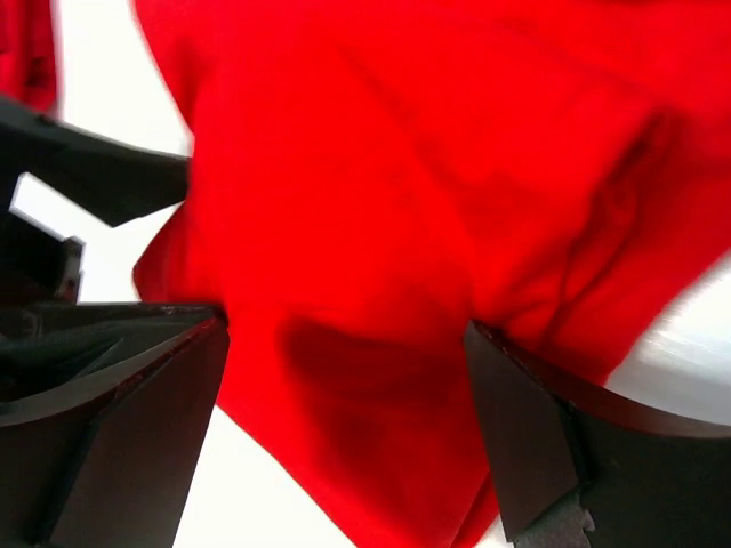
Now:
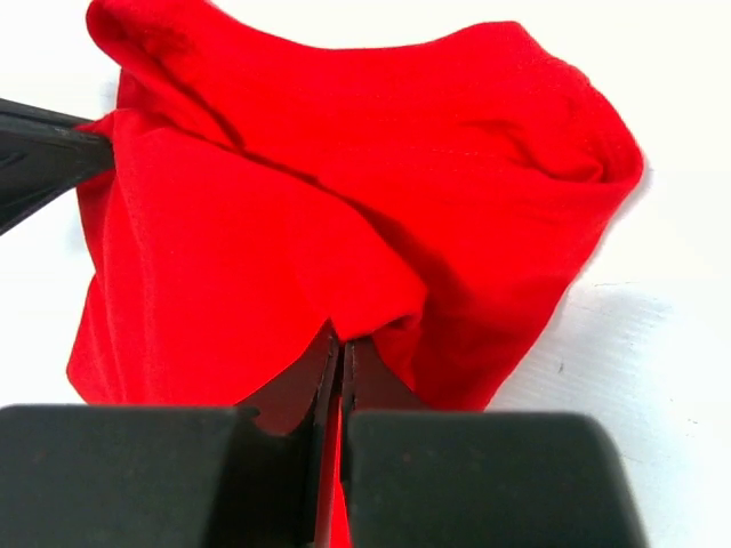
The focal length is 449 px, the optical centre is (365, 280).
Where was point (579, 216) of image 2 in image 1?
out of view
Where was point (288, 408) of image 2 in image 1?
on the gripper
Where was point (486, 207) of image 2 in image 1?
out of view
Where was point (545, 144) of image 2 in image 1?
out of view
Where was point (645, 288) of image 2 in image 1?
out of view
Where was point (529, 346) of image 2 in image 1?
out of view
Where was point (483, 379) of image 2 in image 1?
out of view
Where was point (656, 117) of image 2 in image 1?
out of view
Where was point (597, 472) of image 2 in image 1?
on the gripper
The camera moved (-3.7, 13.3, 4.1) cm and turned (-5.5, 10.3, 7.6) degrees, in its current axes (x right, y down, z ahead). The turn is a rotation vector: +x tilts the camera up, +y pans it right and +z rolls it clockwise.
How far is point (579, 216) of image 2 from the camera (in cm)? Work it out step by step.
Match in image 1: out of view, so can't triangulate
Depth by eye ~ 13.4 cm
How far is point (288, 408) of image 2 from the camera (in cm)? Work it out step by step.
Match in image 1: it moves with the camera, so can't triangulate
Depth by eye ~ 7.6 cm
